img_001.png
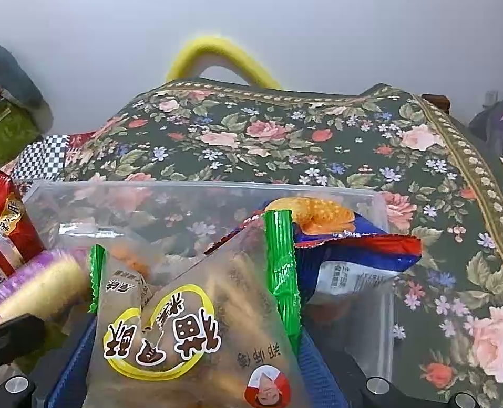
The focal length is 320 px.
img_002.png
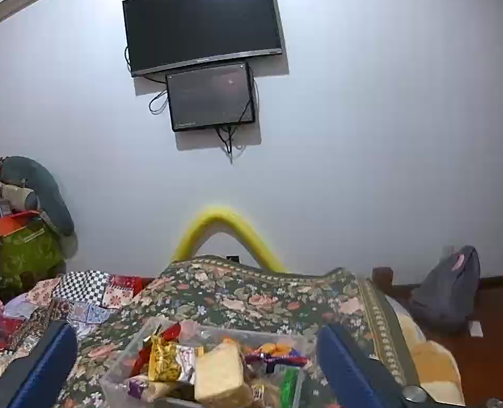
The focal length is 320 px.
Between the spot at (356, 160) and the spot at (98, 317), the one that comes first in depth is the spot at (98, 317).
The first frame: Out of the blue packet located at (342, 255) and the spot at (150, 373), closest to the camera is the spot at (150, 373).
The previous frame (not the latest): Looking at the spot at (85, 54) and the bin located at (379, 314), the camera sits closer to the bin located at (379, 314).
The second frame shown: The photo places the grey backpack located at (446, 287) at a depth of 49.9 in.
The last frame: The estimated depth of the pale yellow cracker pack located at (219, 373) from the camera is 12.6 in.
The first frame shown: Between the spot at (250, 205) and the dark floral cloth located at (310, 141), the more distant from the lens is the dark floral cloth located at (310, 141).
